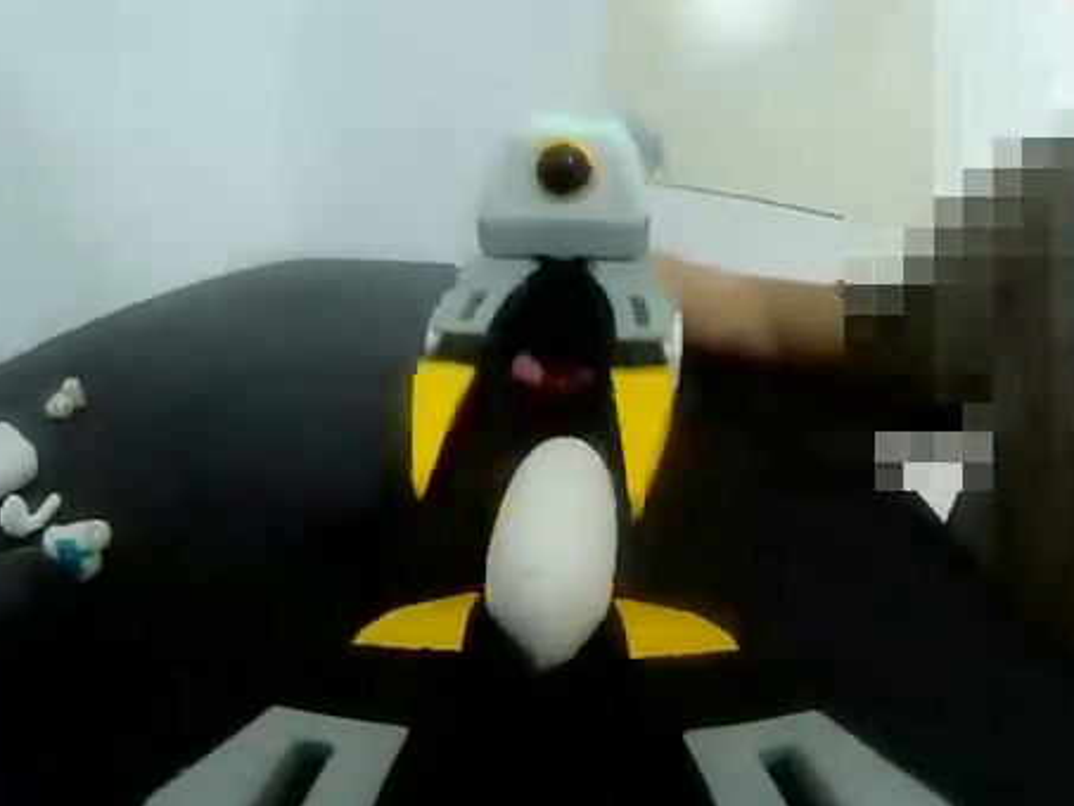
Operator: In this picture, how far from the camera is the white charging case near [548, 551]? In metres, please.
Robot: 0.096 metres
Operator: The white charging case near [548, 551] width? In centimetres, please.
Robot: 2.7 centimetres
